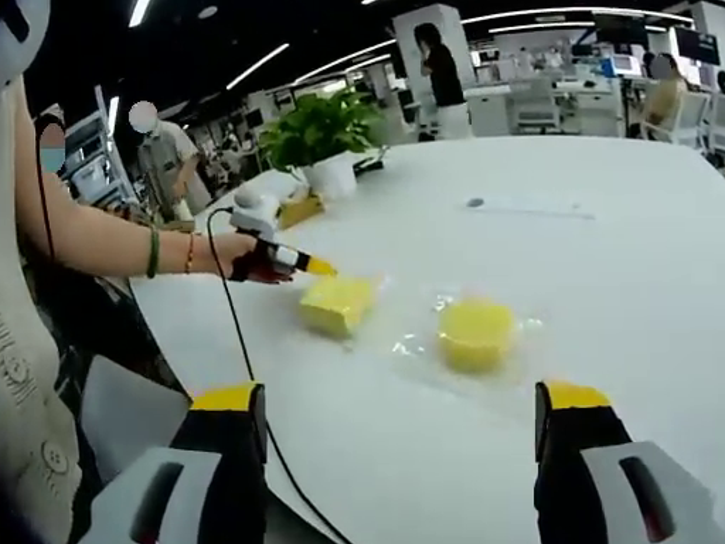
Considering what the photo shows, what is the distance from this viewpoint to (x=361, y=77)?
4782mm

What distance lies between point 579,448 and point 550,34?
274.72 inches

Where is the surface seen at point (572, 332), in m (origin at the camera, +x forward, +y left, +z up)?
(0.264, -0.227, -0.070)

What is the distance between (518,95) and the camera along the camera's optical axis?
2412mm

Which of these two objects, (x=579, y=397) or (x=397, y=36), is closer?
(x=579, y=397)

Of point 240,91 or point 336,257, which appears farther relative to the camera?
point 240,91

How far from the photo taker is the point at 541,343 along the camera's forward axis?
0.893ft

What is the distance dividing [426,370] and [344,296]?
0.489 ft

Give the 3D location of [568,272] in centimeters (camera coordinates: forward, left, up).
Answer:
(33.3, -27.5, -0.4)

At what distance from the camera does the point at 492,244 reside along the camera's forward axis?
17.57 inches

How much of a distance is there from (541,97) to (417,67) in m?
3.111

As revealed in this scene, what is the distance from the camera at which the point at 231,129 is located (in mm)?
5000

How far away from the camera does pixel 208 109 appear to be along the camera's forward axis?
15.267 feet

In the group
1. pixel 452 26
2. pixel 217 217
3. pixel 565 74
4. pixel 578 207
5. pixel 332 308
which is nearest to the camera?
pixel 332 308

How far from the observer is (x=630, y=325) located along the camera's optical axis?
0.751ft

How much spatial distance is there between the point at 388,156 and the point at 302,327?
0.904 metres

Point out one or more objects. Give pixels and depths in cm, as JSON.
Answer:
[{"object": "white tabletop", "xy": [625, 275], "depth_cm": 28.2}]

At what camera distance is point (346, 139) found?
2.454ft
